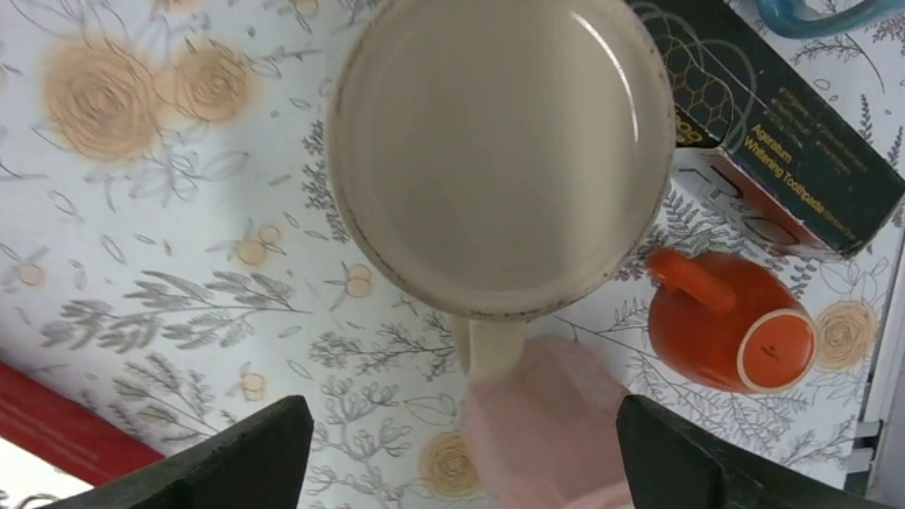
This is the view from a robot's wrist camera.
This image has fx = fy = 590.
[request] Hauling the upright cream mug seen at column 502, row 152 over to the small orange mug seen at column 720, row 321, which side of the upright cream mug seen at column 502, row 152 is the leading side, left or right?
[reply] right
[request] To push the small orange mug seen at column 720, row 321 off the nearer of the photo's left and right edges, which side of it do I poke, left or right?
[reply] left
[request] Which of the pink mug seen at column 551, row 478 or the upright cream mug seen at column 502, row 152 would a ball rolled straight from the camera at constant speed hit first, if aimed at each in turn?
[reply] the upright cream mug
